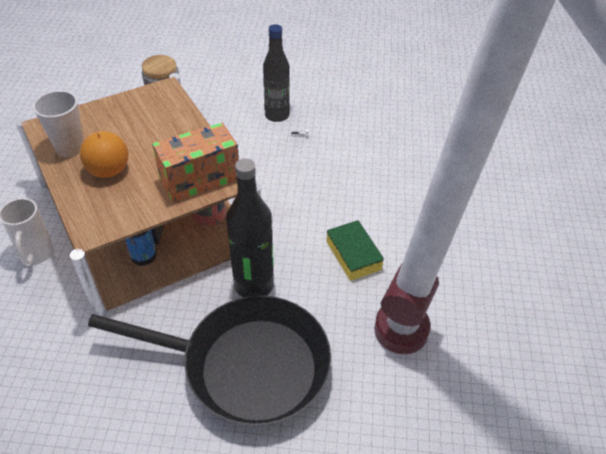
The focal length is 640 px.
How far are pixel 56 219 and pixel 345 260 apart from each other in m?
0.593

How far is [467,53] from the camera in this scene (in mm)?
1710

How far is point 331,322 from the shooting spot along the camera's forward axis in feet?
3.734

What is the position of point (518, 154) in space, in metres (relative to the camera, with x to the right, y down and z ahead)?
(0.488, -0.164, 1.443)

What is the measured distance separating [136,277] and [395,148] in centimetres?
64.5

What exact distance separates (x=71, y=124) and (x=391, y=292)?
0.624m

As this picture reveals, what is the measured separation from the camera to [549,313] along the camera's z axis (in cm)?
115.7

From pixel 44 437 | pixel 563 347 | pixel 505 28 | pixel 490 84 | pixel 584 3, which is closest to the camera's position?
pixel 584 3

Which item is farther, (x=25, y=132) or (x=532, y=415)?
(x=25, y=132)

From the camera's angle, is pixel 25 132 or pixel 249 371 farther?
pixel 25 132

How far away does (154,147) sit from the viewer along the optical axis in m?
1.065

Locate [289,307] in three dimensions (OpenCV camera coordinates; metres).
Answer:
(-0.024, 0.142, 1.114)

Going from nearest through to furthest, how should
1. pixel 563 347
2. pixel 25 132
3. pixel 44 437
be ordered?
1. pixel 44 437
2. pixel 563 347
3. pixel 25 132

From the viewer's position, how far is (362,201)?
1337 mm

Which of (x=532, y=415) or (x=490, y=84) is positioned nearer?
(x=490, y=84)

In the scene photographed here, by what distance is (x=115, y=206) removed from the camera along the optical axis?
1.086 meters

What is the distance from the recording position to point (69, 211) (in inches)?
42.42

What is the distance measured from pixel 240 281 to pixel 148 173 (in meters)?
0.254

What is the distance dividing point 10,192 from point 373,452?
0.911 m

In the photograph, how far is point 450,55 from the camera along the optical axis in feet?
5.587

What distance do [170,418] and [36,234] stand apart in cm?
43.3

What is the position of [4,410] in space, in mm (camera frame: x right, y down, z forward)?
(-478, 295, 1018)

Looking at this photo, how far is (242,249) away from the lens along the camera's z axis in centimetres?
106.1
